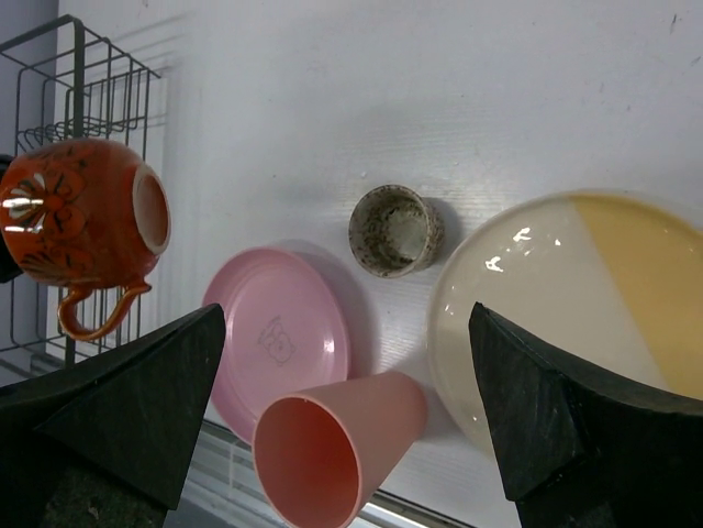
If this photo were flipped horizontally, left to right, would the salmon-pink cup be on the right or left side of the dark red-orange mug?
left
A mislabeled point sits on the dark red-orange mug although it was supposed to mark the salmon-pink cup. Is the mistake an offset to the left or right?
left
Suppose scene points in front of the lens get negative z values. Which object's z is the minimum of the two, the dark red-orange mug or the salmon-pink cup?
the salmon-pink cup
